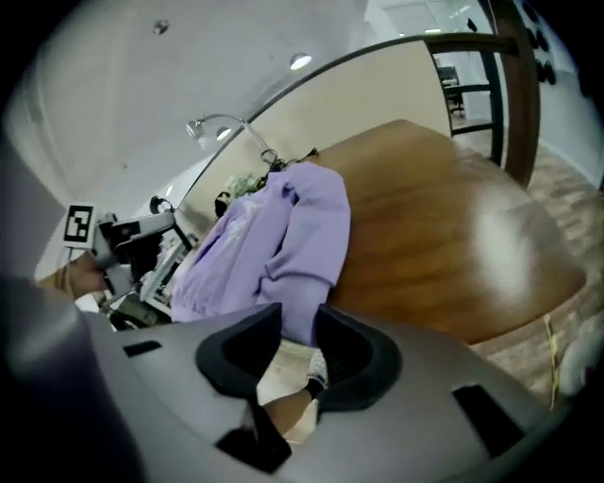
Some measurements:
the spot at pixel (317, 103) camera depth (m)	0.39
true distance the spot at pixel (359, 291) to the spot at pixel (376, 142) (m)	0.37
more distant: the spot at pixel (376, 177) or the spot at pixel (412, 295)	spot at pixel (376, 177)
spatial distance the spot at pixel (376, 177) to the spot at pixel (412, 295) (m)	0.18
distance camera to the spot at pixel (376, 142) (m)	0.30
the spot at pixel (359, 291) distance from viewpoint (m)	0.10
